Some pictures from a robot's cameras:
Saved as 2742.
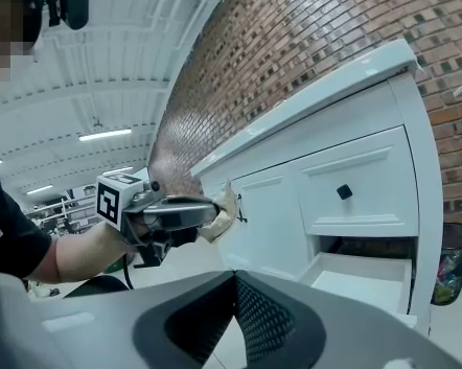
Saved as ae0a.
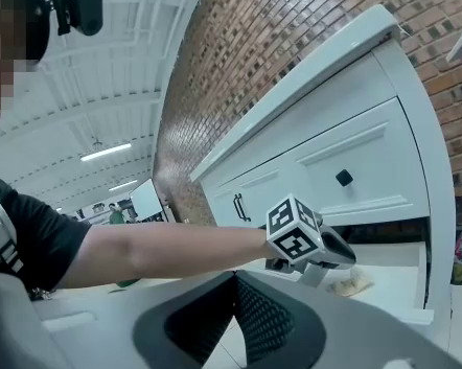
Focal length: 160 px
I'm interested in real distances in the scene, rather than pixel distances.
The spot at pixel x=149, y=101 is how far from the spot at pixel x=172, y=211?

about 133.8 inches

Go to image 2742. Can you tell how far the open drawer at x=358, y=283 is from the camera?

about 11.5 inches

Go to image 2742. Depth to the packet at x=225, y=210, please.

about 8.1 inches

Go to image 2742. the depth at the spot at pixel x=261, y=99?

about 41.2 inches

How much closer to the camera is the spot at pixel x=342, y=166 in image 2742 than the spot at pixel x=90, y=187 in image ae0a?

149.6 inches

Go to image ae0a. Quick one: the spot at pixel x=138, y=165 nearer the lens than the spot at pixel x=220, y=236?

no

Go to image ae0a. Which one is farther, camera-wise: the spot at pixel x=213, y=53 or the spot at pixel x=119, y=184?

the spot at pixel x=119, y=184

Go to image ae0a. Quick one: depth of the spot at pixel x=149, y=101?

about 106.6 inches

